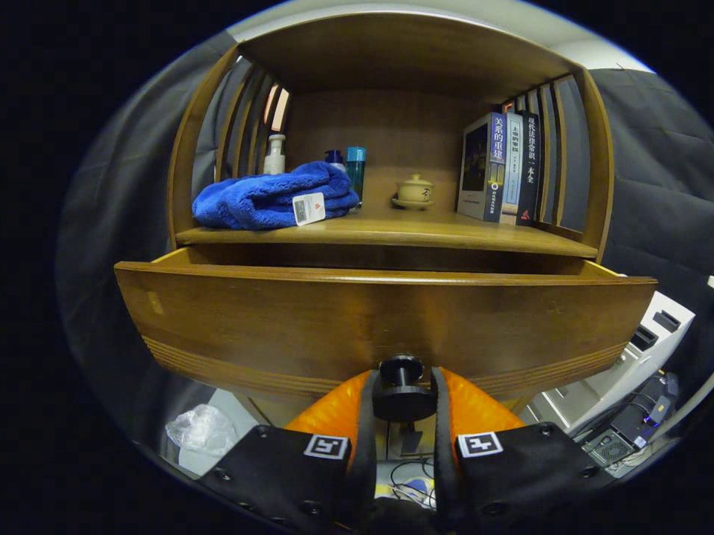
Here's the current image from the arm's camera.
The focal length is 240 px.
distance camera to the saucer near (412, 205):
553mm
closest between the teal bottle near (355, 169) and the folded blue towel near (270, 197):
the folded blue towel
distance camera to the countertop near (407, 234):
258mm
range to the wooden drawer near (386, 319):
131mm
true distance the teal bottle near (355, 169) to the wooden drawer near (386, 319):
488mm
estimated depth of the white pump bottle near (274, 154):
476mm
